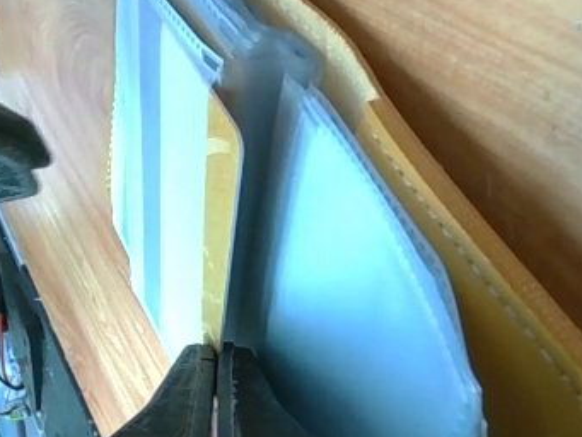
Operator: Compute the depth of the surface at (564, 381) in camera coordinates.
Robot: Approximately 8.1 centimeters
Operator: Checking: how far is the surface at (359, 352) from my camera right now?
Robot: Approximately 10.4 centimeters
Operator: Which is closer: the surface at (328, 412), the surface at (81, 159)?
Robot: The surface at (328, 412)
Operator: Depth to the surface at (485, 402), please.
Robot: Approximately 9.1 centimeters
Operator: Between the surface at (564, 381) and the surface at (359, 352), how far is it?
Robot: Approximately 3.0 centimeters
Operator: what depth is the surface at (448, 284) at
Robot: Approximately 9.1 centimeters
Operator: Need depth of the surface at (579, 151) from the camera.
Robot: Approximately 8.1 centimeters
